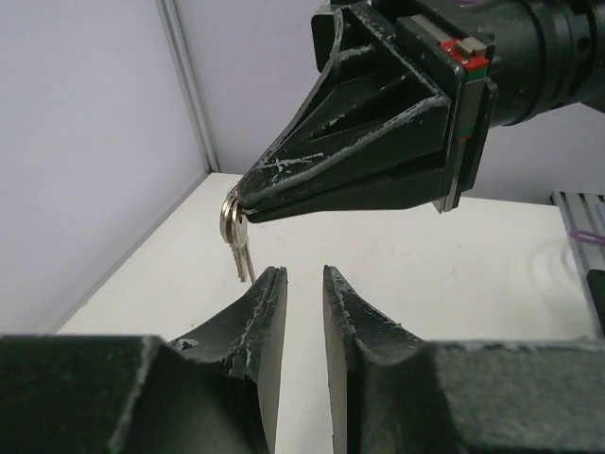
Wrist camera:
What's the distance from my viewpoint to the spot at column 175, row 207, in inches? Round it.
30 inches or so.

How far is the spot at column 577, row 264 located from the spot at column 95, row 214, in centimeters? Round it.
About 75 centimeters, straight-line.

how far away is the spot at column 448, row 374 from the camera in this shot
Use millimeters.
The camera is 32 millimeters from the spot at column 448, row 374.

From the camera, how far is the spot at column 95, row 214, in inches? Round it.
Approximately 24 inches.

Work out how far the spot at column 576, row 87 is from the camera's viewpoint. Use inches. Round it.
Maybe 6 inches.

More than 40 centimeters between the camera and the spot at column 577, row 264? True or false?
true

